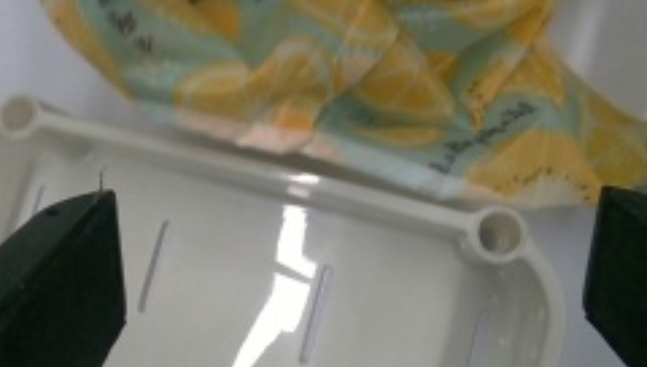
> Give me the depth of the spot at (x=98, y=303). Say it as you would aloud.
Nine centimetres.
> What margin of depth does the spot at (x=252, y=155) have over the spot at (x=475, y=255)? Say it as you would aloud.
Three centimetres.
> How far is the spot at (x=295, y=114) from where the picture was taken? Say it as you would aloud.
Sixteen centimetres.
